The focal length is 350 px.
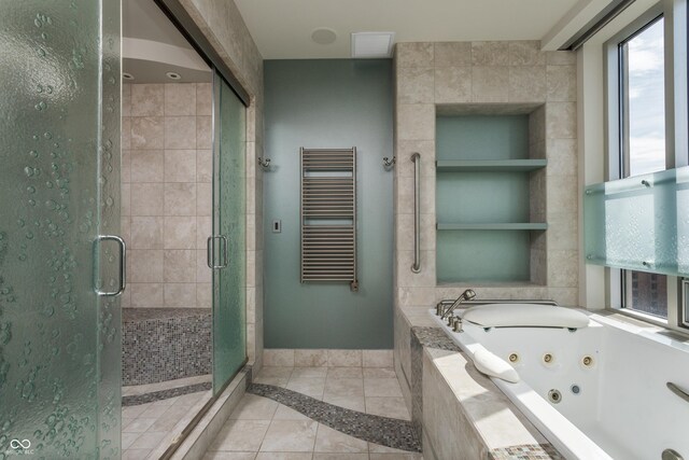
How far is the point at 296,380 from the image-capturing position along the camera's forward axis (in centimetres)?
244

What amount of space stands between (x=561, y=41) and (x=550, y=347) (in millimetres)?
1954

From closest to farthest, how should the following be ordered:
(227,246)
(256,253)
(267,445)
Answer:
(267,445), (227,246), (256,253)

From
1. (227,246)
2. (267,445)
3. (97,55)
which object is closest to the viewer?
(97,55)

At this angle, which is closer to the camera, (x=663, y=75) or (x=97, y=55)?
(x=97, y=55)

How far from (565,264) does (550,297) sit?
0.26 m

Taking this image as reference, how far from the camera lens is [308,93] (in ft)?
8.88

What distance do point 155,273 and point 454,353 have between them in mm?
2588

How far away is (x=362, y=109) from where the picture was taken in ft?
8.86

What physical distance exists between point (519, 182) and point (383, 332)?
1.55 meters

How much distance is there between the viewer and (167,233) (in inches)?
118

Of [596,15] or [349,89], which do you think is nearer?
[596,15]

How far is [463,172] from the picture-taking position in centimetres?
264

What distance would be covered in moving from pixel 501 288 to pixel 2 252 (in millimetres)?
2481

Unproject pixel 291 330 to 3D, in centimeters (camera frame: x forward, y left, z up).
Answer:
(270, 42, -78)

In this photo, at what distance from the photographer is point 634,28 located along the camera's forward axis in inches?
81.2

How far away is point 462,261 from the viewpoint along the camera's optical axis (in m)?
2.65

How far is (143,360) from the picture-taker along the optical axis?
101 inches

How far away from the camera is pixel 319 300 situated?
2701 millimetres

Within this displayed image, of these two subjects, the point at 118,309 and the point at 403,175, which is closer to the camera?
the point at 118,309

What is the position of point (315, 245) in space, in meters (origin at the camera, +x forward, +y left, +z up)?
(2.65, 0.22, -0.12)

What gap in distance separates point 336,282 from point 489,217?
4.19 feet

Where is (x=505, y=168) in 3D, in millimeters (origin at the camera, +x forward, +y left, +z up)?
(2467, -1146, 437)
